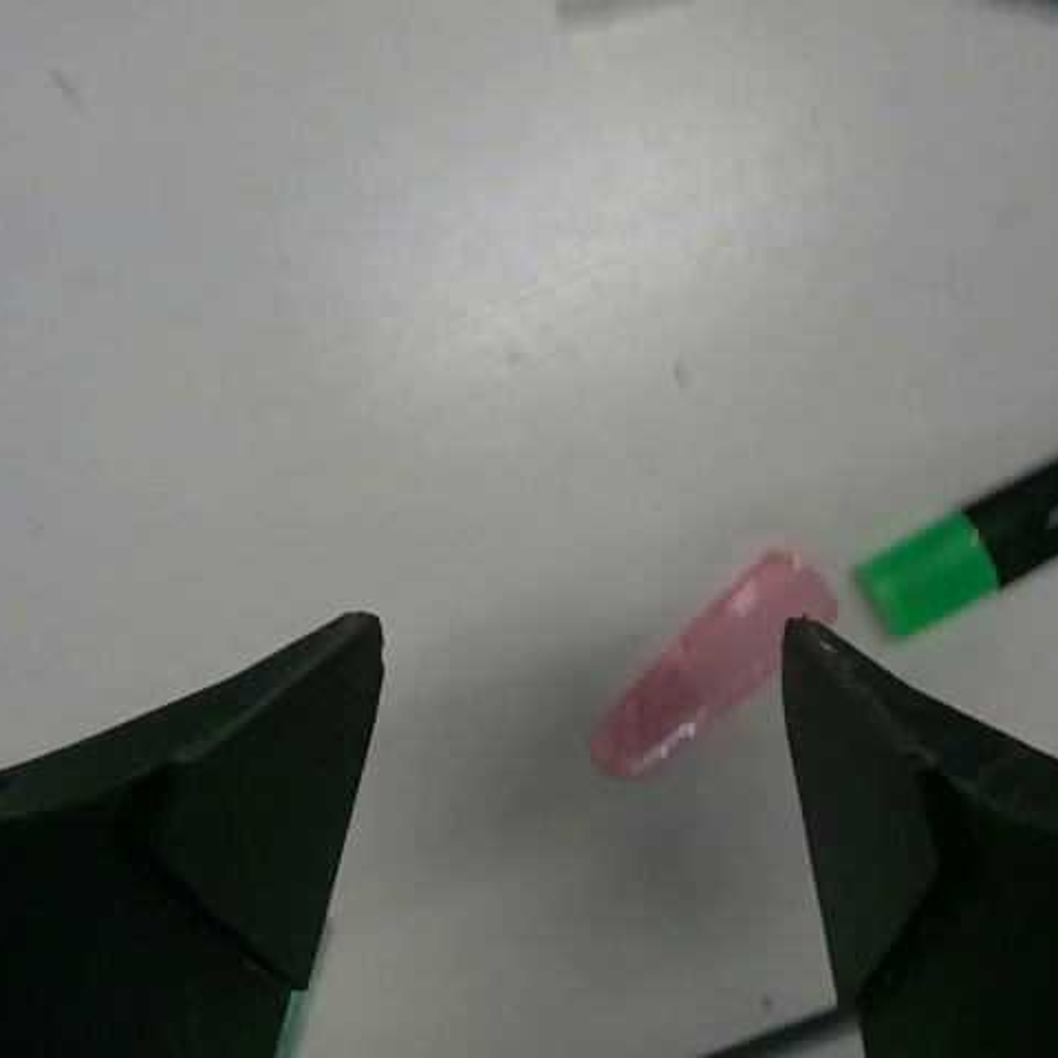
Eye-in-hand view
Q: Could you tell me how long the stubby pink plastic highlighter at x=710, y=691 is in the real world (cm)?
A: 8.7
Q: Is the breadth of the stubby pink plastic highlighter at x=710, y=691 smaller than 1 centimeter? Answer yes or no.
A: no
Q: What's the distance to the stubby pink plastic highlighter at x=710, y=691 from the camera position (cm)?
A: 25.1
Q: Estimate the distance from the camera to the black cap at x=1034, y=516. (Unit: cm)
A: 23.9
